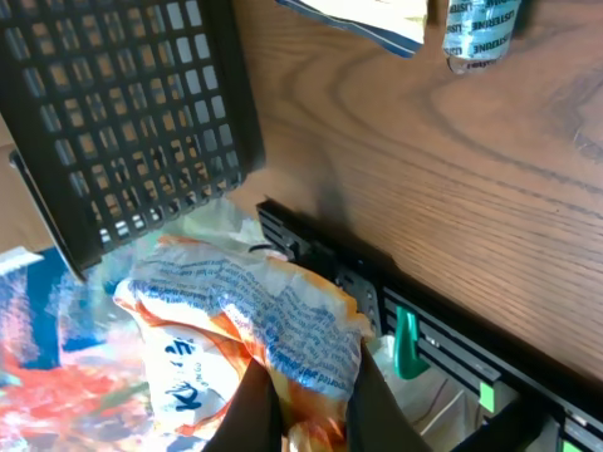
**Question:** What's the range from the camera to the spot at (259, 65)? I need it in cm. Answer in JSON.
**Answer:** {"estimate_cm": 48.3}

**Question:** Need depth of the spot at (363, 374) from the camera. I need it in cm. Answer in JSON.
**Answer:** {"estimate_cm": 7.5}

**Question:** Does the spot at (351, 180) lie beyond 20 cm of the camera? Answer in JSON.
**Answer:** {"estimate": true}

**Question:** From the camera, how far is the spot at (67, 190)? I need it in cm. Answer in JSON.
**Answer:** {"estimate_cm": 44.3}

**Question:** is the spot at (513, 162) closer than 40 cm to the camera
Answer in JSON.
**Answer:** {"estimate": true}

